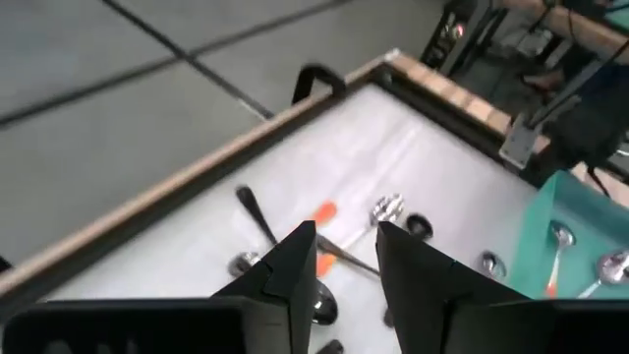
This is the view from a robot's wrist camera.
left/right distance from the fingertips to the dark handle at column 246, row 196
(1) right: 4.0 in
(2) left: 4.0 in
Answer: 2
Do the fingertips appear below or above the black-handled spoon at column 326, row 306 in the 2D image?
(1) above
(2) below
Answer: 1
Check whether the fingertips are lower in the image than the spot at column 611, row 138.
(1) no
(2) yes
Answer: 2
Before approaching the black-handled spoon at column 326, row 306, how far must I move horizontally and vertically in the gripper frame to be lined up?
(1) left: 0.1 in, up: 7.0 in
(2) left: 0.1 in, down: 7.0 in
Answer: 2
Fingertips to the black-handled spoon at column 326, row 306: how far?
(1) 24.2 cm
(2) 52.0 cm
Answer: 1
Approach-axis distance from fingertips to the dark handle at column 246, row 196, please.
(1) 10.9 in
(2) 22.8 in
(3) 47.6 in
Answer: 1
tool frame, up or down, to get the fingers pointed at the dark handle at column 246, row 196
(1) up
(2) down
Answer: 2
